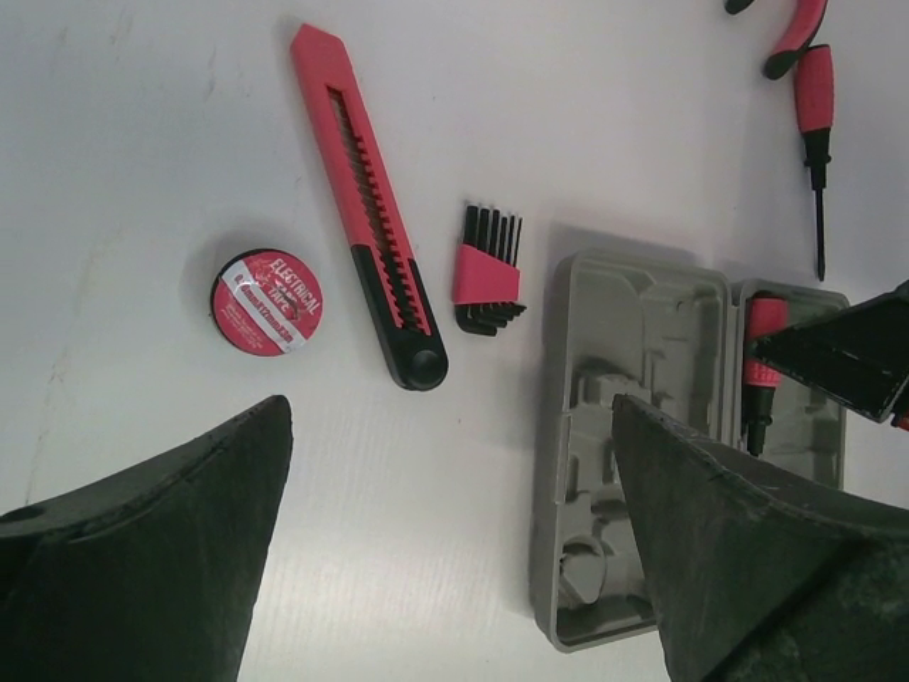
Q1. Scanning the photo from its left edge to its right, does the centre come before or after the grey plastic hinged tool case at column 651, row 330?
A1. before

Q2. To look directly at the grey plastic hinged tool case at column 651, row 330, should a person sharing the camera's viewpoint turn right or left?
A2. right

